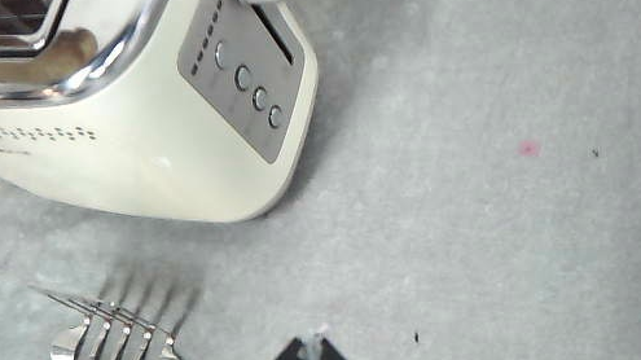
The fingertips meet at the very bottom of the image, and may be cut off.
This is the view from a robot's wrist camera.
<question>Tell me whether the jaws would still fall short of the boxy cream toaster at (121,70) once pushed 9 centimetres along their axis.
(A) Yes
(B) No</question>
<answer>(A) Yes</answer>
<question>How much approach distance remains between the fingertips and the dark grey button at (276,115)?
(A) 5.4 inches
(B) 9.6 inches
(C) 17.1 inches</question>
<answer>(B) 9.6 inches</answer>
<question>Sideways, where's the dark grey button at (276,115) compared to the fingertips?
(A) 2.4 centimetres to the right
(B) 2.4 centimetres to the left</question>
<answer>(B) 2.4 centimetres to the left</answer>
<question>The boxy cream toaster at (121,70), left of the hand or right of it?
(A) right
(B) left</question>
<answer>(B) left</answer>
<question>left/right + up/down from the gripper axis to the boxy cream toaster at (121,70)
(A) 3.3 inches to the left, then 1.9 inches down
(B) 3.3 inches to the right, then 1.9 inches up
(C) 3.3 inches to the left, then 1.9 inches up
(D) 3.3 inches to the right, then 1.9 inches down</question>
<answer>(C) 3.3 inches to the left, then 1.9 inches up</answer>
